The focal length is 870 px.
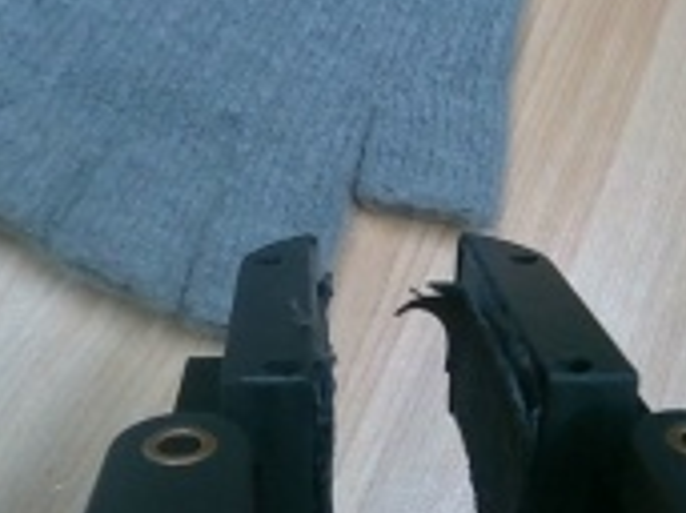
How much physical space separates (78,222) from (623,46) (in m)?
0.131

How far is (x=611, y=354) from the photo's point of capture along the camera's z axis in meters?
0.082

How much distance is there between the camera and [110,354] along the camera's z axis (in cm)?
15.3

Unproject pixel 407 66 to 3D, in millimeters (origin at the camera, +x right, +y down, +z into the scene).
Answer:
(14, -40, 191)

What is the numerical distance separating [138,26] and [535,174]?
0.088 m

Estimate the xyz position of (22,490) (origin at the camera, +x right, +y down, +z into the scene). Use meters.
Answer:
(-0.053, 0.039, 0.140)

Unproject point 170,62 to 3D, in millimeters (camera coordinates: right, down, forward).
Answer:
(-35, -39, 178)

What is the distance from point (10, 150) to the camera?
161 millimetres

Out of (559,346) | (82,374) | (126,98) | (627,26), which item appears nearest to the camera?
(559,346)

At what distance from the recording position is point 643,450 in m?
0.074

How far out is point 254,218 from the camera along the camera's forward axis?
0.168 metres

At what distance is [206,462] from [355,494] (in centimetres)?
8.4

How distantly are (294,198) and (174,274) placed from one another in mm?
29

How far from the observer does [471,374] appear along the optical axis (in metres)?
0.102

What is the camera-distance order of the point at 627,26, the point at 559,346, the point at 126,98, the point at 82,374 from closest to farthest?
the point at 559,346 → the point at 82,374 → the point at 126,98 → the point at 627,26

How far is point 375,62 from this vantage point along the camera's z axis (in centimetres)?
18.9

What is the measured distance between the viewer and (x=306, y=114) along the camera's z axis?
0.180m

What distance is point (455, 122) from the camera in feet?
0.614

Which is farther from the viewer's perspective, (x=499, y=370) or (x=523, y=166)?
(x=523, y=166)

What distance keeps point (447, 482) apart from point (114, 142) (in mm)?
90

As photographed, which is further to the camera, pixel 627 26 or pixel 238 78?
pixel 627 26

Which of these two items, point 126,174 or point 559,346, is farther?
point 126,174

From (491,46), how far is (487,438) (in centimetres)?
12.4
